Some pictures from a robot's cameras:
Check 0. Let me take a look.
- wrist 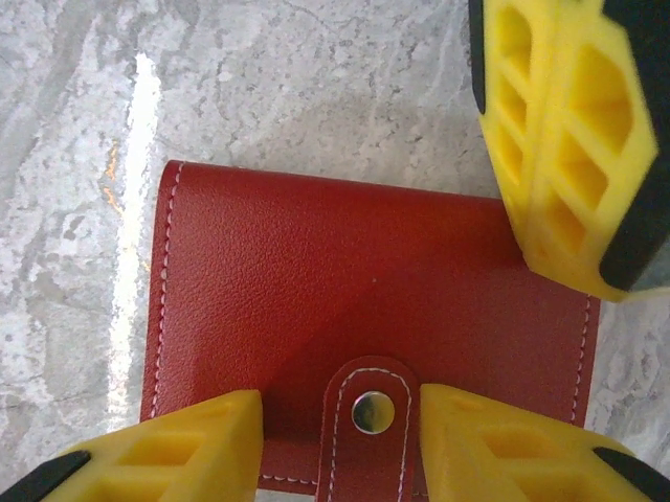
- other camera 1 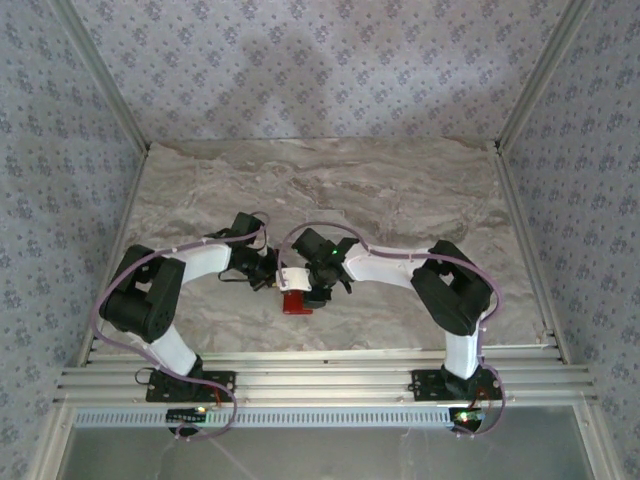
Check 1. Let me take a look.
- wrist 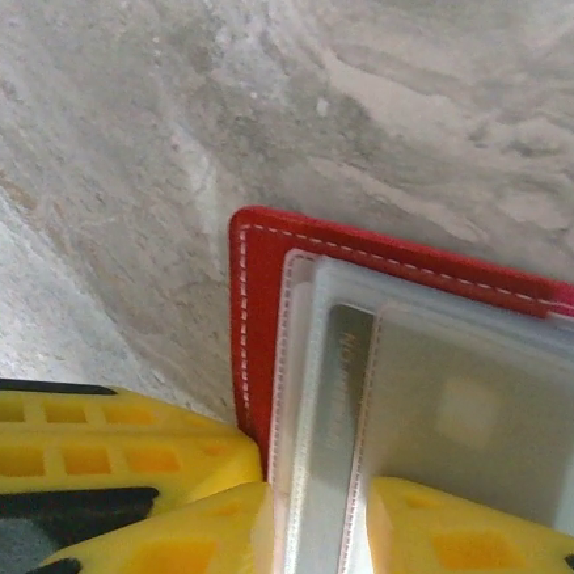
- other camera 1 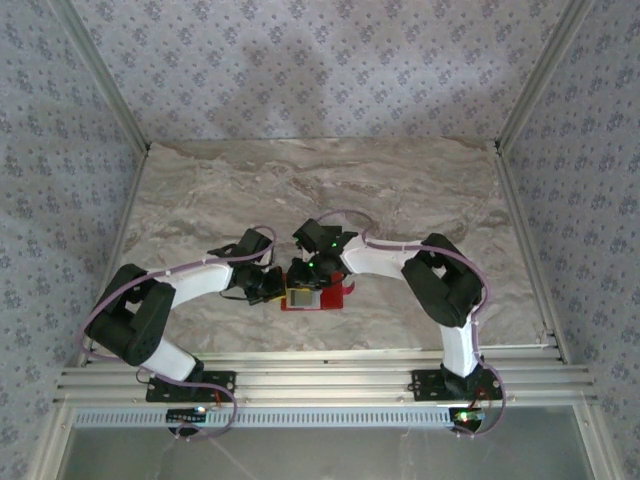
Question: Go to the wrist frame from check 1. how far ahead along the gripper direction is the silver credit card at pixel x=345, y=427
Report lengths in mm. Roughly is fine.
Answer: It's 7 mm.

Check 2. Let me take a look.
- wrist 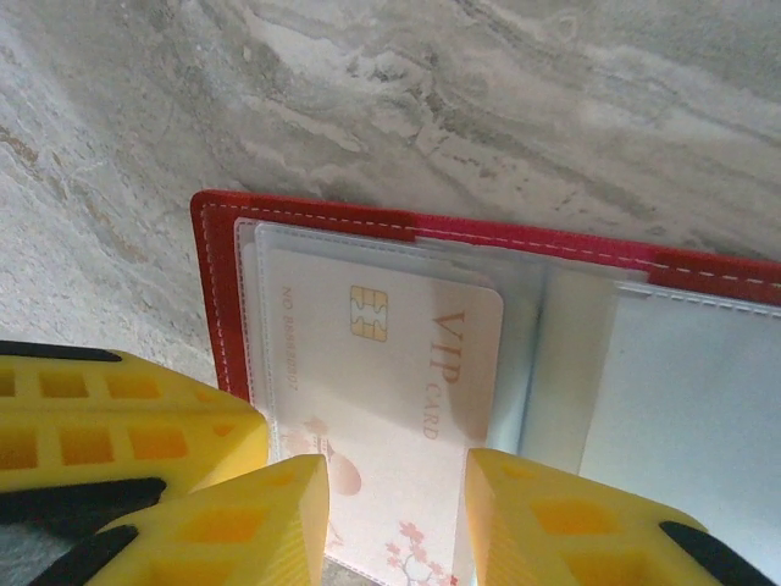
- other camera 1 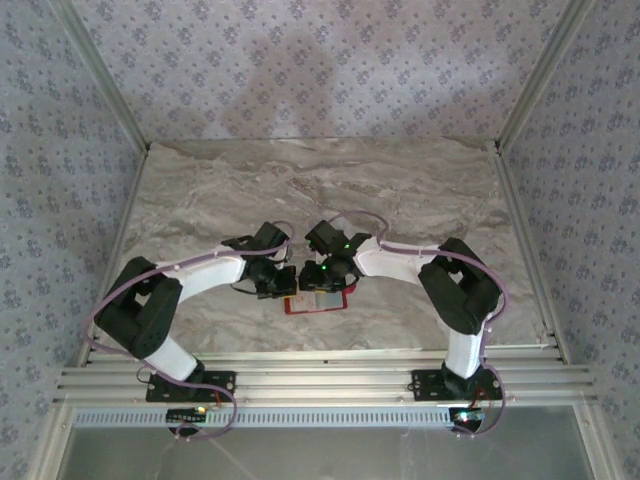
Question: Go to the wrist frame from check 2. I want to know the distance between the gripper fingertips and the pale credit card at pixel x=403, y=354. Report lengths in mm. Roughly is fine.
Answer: Estimated at 24 mm.

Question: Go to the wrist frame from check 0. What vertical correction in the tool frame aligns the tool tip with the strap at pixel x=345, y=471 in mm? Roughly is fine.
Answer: The strap at pixel x=345, y=471 is 13 mm down.

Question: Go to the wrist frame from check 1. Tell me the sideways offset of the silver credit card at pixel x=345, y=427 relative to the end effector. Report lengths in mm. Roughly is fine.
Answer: Something like 4 mm to the right.

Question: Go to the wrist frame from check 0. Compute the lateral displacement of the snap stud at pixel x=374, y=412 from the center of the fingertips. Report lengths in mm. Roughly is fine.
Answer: It's 7 mm to the right.

